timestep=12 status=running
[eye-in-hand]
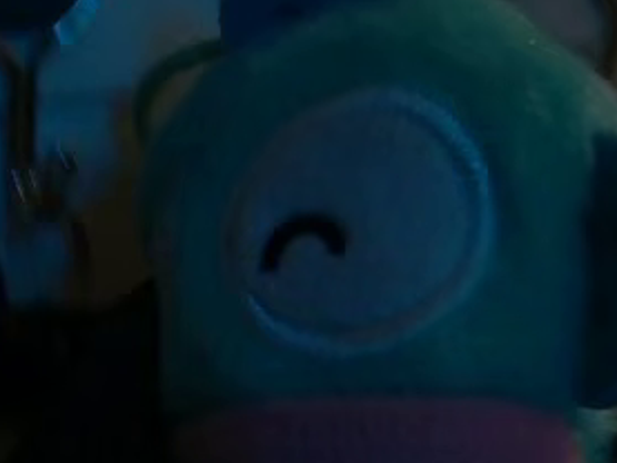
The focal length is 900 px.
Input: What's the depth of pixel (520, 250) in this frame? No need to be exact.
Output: 73 mm
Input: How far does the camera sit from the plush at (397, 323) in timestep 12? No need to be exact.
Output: 73 mm
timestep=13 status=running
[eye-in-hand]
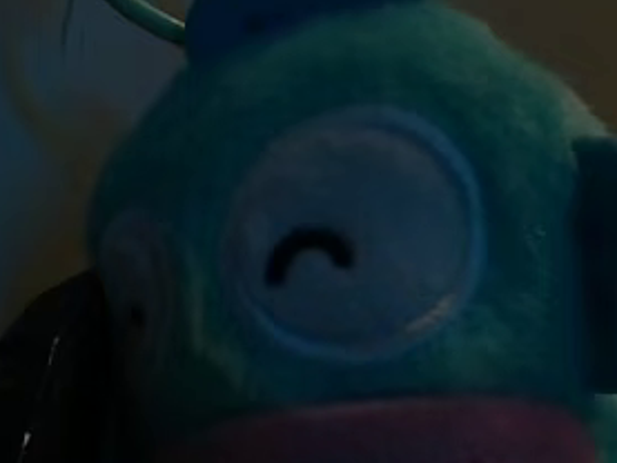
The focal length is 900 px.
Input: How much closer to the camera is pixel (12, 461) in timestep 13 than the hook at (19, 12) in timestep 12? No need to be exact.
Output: 45 mm
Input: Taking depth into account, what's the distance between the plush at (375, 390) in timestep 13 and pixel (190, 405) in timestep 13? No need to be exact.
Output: 17 mm
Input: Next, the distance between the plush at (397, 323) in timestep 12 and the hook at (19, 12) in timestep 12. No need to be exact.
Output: 75 mm
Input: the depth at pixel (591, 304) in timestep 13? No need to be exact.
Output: 77 mm
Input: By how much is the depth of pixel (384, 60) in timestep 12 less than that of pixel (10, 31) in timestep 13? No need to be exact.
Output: 76 mm
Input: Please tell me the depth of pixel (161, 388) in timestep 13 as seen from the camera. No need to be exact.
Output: 80 mm
